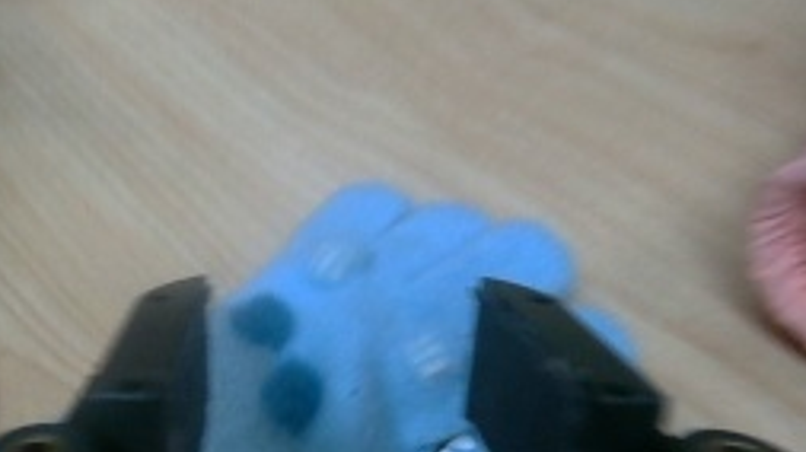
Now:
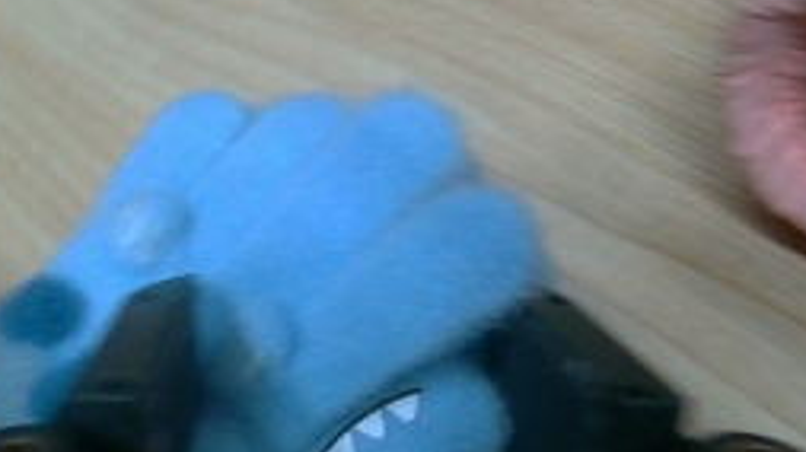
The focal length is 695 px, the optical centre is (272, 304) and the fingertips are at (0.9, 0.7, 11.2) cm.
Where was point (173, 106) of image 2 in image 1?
[347, 188]
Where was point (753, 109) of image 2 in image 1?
[767, 248]
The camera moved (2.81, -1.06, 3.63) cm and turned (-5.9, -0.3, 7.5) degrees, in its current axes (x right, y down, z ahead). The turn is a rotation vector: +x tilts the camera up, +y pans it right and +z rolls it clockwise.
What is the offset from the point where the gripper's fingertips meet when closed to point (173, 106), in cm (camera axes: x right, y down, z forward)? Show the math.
In image 1: (347, 188)
Lens distortion: small
Without the rotation = (347, 188) rotated by (5.9, 0.3, -7.5) degrees = (332, 104)
Disparity in x = 332 − 173 = 159 px
Pixels from centre = 332 − 272 = 60 px
Depth = (focal length × move right − pixels from centre × move ahead) / disparity = (695 × 2.81 − 60 × 3.63) / 159 = (1952.95 − 217.8) / 159 = 1735.15 / 159 = 10.9 cm
Right of the camera = (x − centre x) × depth / focal length = (173 − 272) × 10.9 / 695 = -1.6 cm
Down from the camera = (y − centre y) × depth / focal length = (106 − 304) × 10.9 / 695 = -3.1 cm
From the fingertips = (right, down, depth) − fingertips = (-1.6, -3.1, 10.9) − (0.9, 0.7, 11.2) = (-2.5, -3.8, -0.3) cm
Is that point where the fingertips would close? no
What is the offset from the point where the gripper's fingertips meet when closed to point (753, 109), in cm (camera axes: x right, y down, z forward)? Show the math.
In image 1: (767, 248)
Lens distortion: small, but the parallax is too slight for a reliable depth
Depth ≈ 9.9 cm
Right of the camera = (x − centre x) × depth / focal length = (753 − 272) × 9.9 / 695 = 6.9 cm
Down from the camera = (y − centre y) × depth / focal length = (109 − 304) × 9.9 / 695 = -2.8 cm
From the fingertips = (right, down, depth) − fingertips = (6.9, -2.8, 9.9) − (0.9, 0.7, 11.2) = (6.0, -3.5, -1.3) cm
Is that point where the fingertips would close? no
